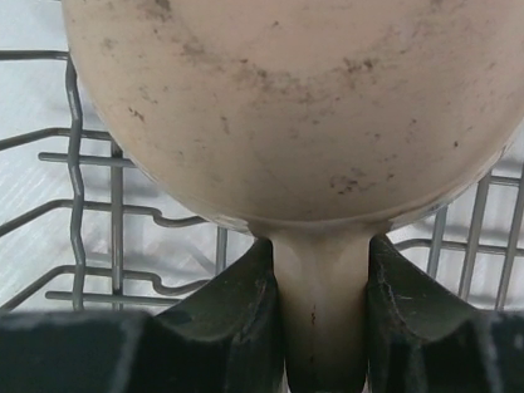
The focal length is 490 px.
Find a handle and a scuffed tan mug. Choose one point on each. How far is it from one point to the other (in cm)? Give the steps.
Handle: at (321, 265), depth: about 9.4 cm
Scuffed tan mug: at (312, 45), depth: about 7.9 cm
Difference across the image: about 3.9 cm
Depth difference = 9.4 - 7.9 = 1.5 cm
Total distance = sqrt(difference across the image^2 + depth difference^2) = sqrt(3.9^2 + 1.5^2) = 4.2 cm
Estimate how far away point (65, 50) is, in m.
0.185
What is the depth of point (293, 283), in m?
0.096
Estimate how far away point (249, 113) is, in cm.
8.1
